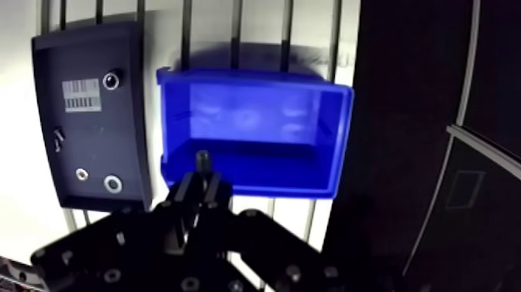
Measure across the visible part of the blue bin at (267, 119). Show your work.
Physical span ≈ 17.1 cm
Opposite edges: (163, 129), (347, 138)
Span in the image = sqrt((347 - 163)^2 + (138 - 129)^2) = 184 px
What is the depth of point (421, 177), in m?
1.443
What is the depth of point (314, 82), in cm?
24.1
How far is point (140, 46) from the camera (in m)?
0.277
